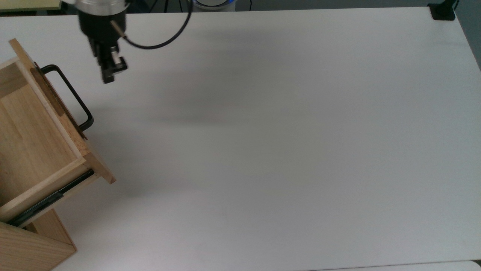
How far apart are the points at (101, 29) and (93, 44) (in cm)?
8.2
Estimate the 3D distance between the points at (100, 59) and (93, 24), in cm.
8.7
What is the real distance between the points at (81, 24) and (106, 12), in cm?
6.1
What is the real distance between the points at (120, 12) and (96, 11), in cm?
4.6
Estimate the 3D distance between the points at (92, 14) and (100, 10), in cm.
3.2
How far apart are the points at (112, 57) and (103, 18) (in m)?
0.08
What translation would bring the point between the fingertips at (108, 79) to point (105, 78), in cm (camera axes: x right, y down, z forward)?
0.1, 0.2, -1.5
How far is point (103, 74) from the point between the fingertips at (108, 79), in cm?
2.6
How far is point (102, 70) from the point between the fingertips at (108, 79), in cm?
3.4
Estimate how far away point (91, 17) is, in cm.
51.1
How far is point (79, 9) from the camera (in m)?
0.51
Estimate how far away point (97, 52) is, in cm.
59.1
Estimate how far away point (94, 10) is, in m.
0.49
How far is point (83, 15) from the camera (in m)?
0.51
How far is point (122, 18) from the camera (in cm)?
53.7
